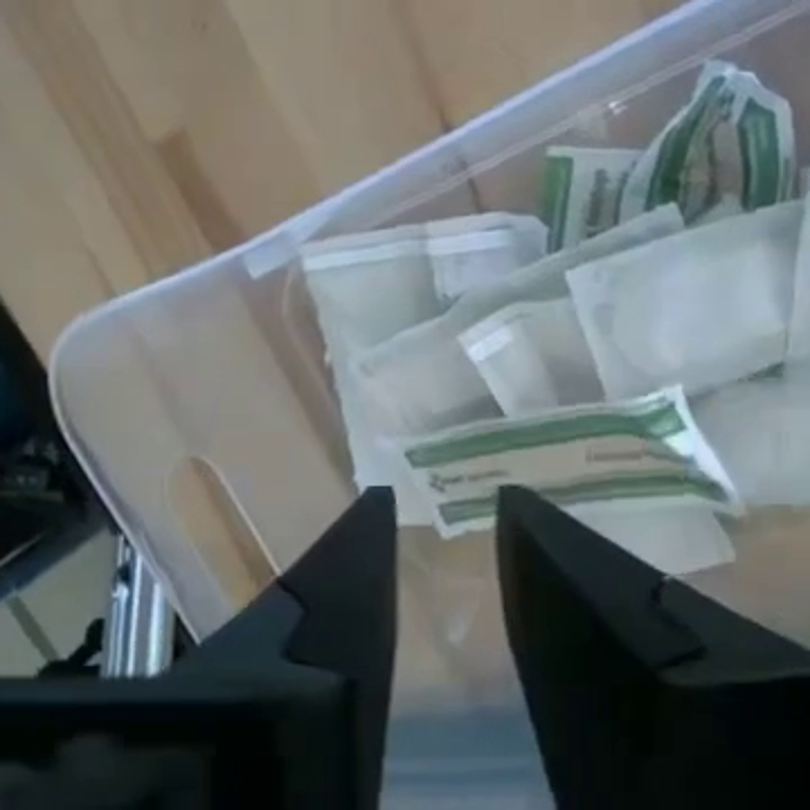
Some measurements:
Operator: Tell the distance of the fingers tips to the pale white packet seen at <527, 352>. Give it in centimetres. Digits only.
Robot: 8.4
